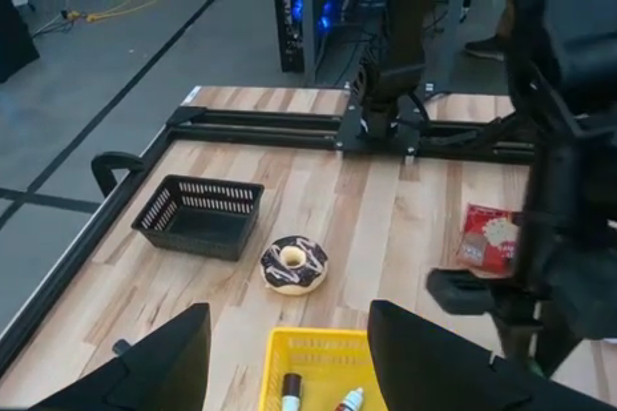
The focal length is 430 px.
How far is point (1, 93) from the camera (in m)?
3.288
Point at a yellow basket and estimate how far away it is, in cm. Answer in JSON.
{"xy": [325, 354], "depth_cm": 44.8}
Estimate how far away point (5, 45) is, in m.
3.482
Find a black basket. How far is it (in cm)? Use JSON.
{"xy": [197, 214], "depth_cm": 64.8}
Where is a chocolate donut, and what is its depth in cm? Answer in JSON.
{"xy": [295, 258], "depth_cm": 53.4}
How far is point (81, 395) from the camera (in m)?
0.061
